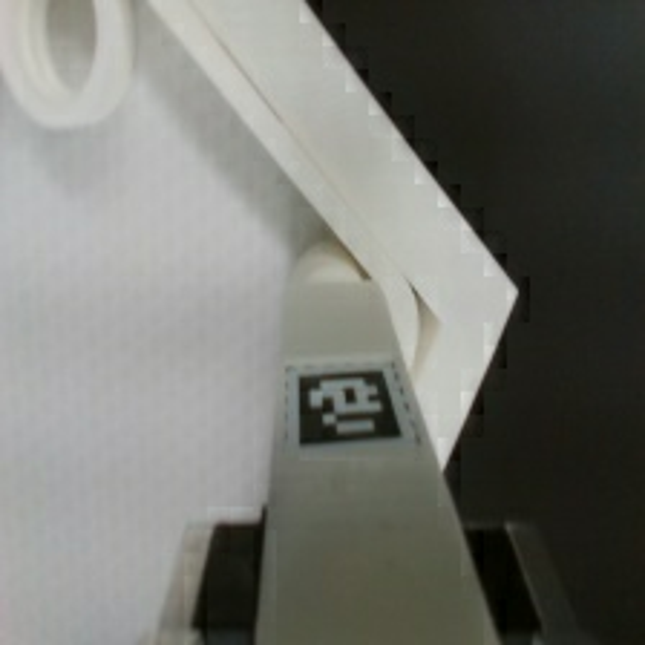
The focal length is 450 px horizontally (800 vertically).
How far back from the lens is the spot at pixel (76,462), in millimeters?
It's roughly 181 mm from the lens.

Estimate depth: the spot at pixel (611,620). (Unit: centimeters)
Depth: 21.9 cm.

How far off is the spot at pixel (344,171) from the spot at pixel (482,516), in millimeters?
About 115 mm apart.

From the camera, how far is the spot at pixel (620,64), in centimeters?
Somewhere near 18.0 cm.

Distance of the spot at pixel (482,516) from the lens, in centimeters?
Roughly 20.4 cm.

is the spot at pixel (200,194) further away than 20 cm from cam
No

